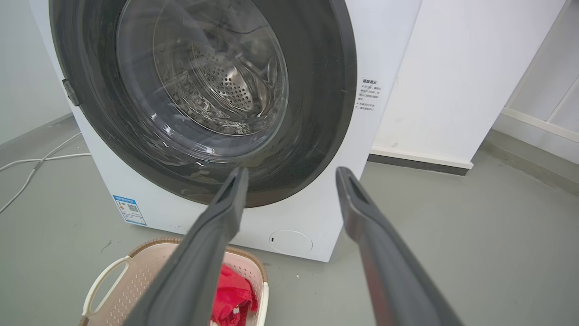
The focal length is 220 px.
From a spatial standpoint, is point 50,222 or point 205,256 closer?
point 205,256

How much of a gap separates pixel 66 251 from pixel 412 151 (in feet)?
4.521

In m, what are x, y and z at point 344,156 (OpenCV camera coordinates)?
(0.107, -0.007, 0.422)

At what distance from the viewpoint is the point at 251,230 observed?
2.009ft

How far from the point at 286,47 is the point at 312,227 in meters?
0.417

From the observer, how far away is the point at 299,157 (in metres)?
0.399

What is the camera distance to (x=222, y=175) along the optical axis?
462 millimetres

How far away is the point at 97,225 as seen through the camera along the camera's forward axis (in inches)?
28.28

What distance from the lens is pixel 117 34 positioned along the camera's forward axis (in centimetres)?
36.5

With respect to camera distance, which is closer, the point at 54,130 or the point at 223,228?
the point at 223,228

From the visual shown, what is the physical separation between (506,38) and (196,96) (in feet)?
3.496

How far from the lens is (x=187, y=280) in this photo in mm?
66

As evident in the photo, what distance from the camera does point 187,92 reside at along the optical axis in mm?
452

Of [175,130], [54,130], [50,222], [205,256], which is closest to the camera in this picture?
[205,256]

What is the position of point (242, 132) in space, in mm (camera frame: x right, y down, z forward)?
(-94, -57, 461)

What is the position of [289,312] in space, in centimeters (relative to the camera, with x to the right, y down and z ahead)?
(0.5, 37.9, 54.9)

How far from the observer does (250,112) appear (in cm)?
45.3

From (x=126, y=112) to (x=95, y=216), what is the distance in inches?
21.57

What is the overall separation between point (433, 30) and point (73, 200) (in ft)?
4.781

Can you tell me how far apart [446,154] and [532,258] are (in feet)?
1.670

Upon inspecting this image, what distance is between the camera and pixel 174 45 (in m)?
0.399

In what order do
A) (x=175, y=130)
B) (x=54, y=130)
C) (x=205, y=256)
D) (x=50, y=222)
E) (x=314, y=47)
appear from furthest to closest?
(x=54, y=130), (x=50, y=222), (x=175, y=130), (x=314, y=47), (x=205, y=256)

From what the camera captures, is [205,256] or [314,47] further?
[314,47]
